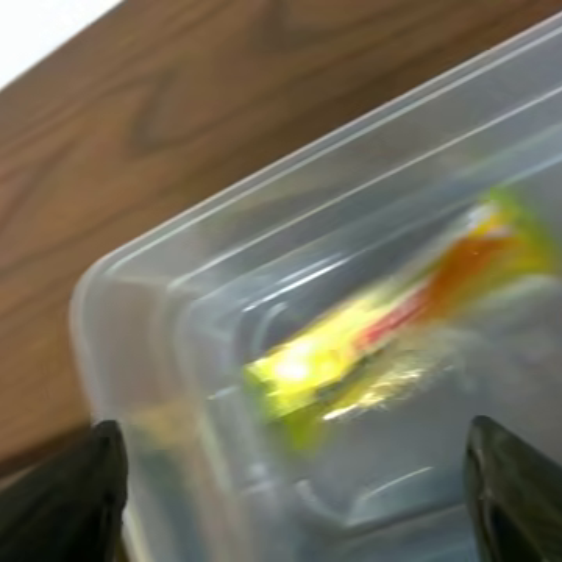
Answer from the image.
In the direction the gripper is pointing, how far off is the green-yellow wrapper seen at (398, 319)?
For the fingertips to be even with the green-yellow wrapper seen at (398, 319), the arm must advance 10.5 cm.
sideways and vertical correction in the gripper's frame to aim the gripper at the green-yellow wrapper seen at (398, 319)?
To line the gripper up with the green-yellow wrapper seen at (398, 319) in its own frame, it should move 4.4 cm to the right and 2.7 cm down.
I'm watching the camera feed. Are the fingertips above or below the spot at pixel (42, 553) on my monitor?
In the picture, the fingertips are above the spot at pixel (42, 553).
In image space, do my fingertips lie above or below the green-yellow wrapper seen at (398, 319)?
In the photo, the fingertips are below the green-yellow wrapper seen at (398, 319).
